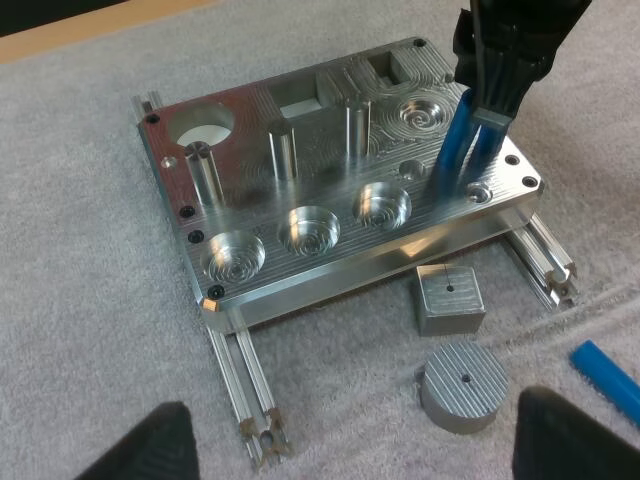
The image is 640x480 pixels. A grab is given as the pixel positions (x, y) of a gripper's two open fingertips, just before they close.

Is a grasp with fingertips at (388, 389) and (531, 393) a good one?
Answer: Yes

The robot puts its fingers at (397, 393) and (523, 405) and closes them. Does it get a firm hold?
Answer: Yes

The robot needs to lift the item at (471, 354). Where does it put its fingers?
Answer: [[407, 367], [515, 419]]

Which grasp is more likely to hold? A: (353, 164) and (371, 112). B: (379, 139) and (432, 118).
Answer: A

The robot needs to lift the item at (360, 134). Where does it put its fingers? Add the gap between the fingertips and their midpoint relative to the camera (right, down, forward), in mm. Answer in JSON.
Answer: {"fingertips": [[328, 136], [383, 137]], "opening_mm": 38, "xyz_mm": [16, -79, 424]}

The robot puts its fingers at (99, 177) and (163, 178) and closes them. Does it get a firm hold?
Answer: No

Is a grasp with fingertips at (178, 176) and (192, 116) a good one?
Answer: No

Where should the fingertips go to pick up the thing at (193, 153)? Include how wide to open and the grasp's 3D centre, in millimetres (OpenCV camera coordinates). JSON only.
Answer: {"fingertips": [[177, 189], [234, 175]], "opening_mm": 38, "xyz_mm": [-83, -45, 401]}

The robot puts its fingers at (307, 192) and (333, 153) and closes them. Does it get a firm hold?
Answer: No

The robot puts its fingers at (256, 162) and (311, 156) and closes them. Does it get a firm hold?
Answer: Yes

